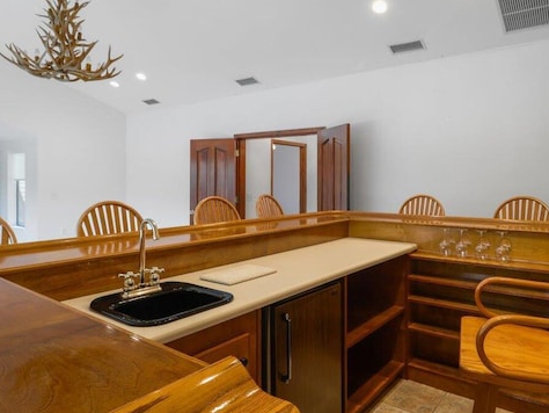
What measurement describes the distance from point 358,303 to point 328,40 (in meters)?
2.97

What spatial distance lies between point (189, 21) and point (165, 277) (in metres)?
3.61

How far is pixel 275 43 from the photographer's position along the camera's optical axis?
4.46 meters

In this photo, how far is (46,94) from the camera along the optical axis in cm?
691

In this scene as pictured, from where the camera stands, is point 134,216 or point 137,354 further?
point 134,216

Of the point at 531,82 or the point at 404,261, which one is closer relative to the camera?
the point at 404,261

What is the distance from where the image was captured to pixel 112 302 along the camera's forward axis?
4.73 ft

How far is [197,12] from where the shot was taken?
4.19 metres

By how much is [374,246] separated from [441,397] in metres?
0.98

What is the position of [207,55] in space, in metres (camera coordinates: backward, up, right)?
(-5.06, 2.02, -0.87)

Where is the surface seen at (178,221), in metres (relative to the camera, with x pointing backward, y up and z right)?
(-7.22, -0.24, -1.72)

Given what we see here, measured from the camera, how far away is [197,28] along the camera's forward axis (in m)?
4.50

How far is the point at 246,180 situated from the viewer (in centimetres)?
643

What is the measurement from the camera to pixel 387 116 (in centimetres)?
454

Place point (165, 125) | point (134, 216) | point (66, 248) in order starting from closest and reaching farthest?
point (66, 248) → point (134, 216) → point (165, 125)

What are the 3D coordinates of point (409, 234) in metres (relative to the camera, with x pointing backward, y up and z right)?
(-2.60, -0.19, 0.94)

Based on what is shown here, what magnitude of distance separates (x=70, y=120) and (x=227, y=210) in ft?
17.5

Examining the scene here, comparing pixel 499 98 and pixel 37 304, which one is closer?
pixel 37 304

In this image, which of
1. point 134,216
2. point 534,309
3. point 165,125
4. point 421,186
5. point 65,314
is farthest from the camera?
point 165,125

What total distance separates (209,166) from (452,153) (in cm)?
378

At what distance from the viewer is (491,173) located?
12.5ft

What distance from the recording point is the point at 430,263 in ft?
8.17

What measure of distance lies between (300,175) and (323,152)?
1.48 m
